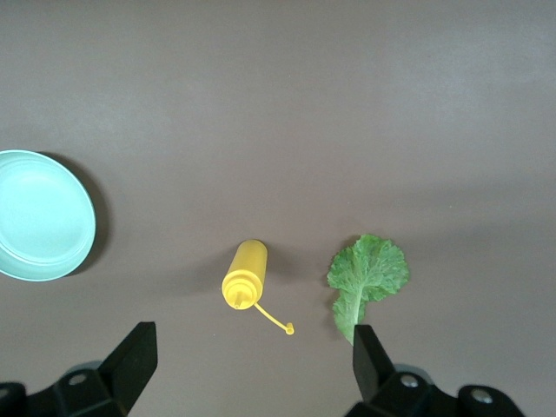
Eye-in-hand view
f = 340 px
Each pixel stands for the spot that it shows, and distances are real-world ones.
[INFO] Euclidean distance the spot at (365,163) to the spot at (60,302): 21.0 in
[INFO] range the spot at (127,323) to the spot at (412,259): 18.6 in
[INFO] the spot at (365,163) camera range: 19.4 in
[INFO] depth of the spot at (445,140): 19.1 in
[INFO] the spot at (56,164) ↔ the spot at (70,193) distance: 1.8 in
